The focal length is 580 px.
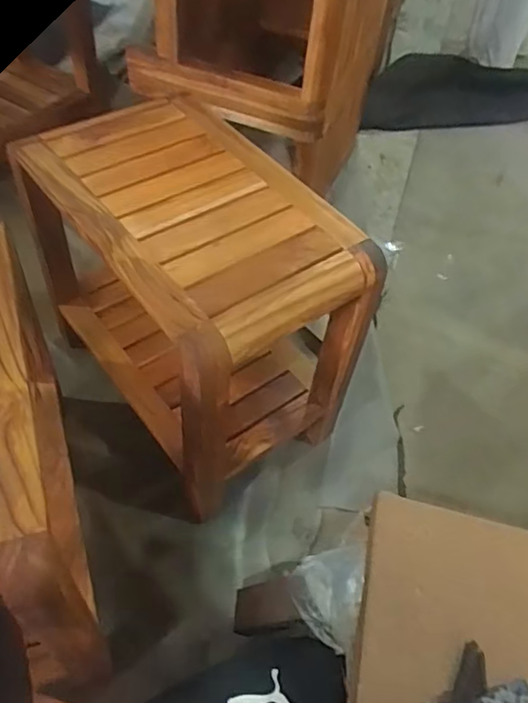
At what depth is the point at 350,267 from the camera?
0.76m

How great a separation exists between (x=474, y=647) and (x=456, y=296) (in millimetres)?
1004

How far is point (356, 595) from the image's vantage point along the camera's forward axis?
2.159 feet

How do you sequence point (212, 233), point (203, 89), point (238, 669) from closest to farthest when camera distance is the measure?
1. point (238, 669)
2. point (212, 233)
3. point (203, 89)

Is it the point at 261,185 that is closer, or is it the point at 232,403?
the point at 261,185

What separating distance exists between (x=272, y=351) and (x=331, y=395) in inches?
6.69

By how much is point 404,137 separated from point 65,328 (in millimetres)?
1234

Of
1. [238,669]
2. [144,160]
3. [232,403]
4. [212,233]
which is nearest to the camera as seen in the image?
[238,669]

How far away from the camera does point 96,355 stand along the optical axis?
3.559 feet

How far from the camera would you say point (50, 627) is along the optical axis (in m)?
0.58

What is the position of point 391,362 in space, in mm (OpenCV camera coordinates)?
(274, 23, 1254)

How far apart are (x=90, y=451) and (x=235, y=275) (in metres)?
0.52

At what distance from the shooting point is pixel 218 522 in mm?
1001

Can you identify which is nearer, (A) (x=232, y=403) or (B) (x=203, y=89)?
(A) (x=232, y=403)

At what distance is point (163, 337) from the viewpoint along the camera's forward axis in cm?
111.4

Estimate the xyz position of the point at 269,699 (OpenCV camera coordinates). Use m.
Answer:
(0.005, 0.365, 0.607)

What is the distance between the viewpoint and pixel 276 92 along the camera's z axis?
1.30 metres

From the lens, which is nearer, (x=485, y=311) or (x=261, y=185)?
(x=261, y=185)

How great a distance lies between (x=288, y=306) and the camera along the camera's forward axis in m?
0.71

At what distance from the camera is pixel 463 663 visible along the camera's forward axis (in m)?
0.56

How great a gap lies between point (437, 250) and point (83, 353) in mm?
940

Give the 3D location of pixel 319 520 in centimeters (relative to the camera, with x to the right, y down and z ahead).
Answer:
(9.6, 29.2, 100.6)

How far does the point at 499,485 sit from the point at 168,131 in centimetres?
84.6
